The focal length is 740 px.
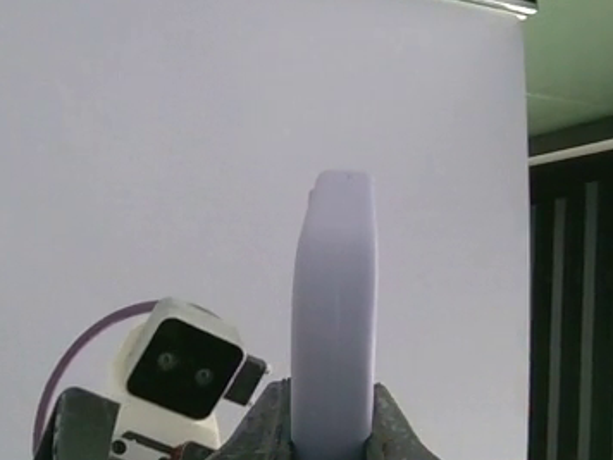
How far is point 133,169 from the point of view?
814mm

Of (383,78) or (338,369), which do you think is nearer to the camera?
(338,369)

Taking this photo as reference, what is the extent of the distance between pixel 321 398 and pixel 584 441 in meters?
2.600

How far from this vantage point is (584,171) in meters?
2.477

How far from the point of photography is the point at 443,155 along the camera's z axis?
3.153ft

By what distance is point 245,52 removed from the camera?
2.862 ft

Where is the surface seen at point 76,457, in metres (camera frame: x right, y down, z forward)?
(-0.079, 0.079, 0.253)

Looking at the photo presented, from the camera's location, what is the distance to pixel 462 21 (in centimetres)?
98.8

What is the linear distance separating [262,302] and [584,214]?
1928mm

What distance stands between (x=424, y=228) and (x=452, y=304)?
0.105m

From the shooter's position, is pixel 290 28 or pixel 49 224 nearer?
pixel 49 224

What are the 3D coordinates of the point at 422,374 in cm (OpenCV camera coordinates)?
(14.8, 18.4, 92.3)

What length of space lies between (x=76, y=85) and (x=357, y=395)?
0.757m

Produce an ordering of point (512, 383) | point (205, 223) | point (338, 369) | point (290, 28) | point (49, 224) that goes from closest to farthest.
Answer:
point (338, 369) < point (49, 224) < point (205, 223) < point (290, 28) < point (512, 383)

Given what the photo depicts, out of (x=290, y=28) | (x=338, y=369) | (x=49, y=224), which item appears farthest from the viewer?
(x=290, y=28)

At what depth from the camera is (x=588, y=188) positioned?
8.188 ft

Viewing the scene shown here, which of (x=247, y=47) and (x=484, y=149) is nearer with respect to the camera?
(x=247, y=47)

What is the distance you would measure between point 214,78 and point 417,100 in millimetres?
262

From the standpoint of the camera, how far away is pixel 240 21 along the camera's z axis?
34.37 inches

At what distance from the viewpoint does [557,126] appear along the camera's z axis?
234.7 cm

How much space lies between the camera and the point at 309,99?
0.897m

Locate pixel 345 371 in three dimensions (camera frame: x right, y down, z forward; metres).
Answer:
(0.006, 0.020, 0.104)

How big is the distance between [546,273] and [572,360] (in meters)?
0.335
